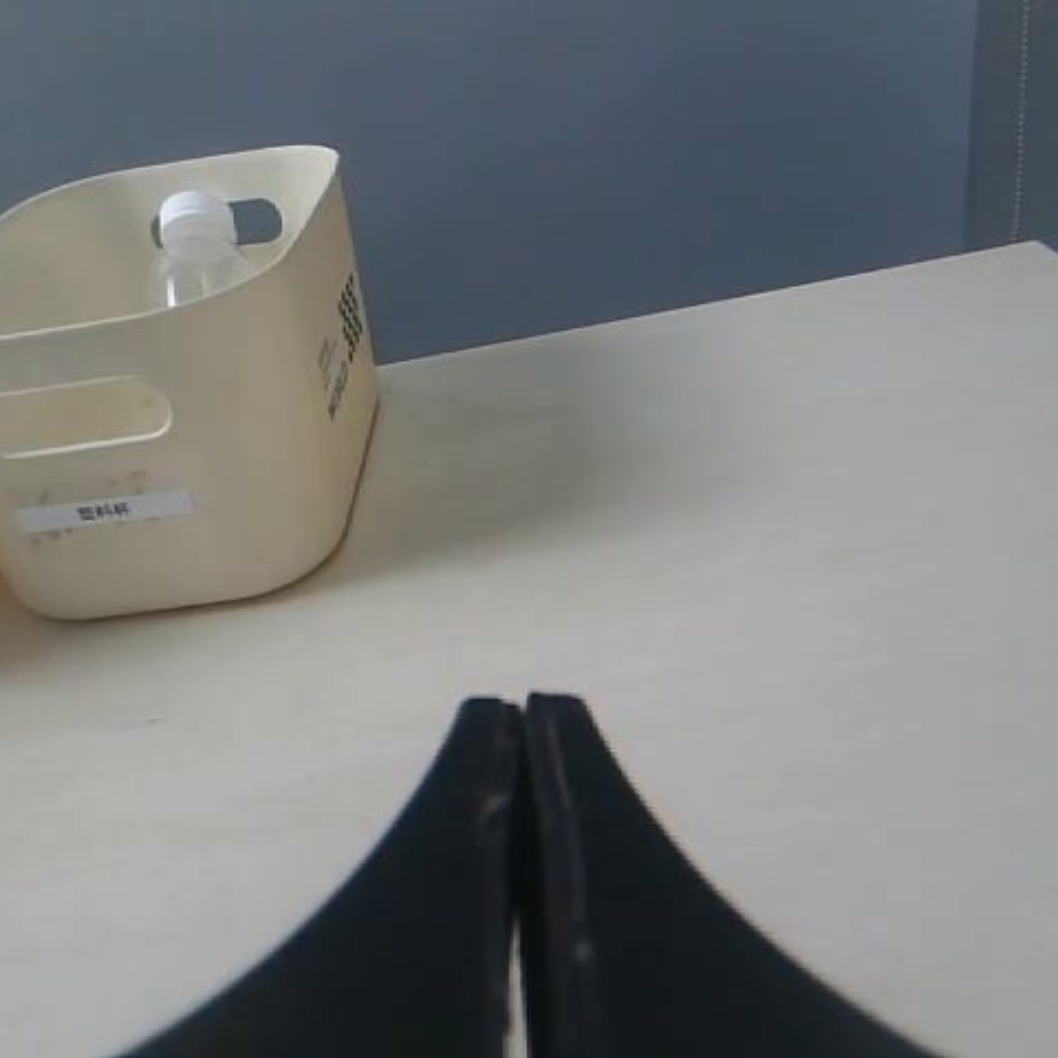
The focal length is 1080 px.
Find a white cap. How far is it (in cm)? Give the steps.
Position in the image: (188, 214)
Edge pixels: (159, 218), (231, 216)
Span in pixels = √((231 - 159)² + (218 - 216)²) = 72 px
Real span ≈ 3.9 cm
Distance = focal length × real span / span in pixels = 1080 × 3.9 / 72 = 58.5 cm
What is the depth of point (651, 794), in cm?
35.8
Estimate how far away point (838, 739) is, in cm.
36.5
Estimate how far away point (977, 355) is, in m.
0.574
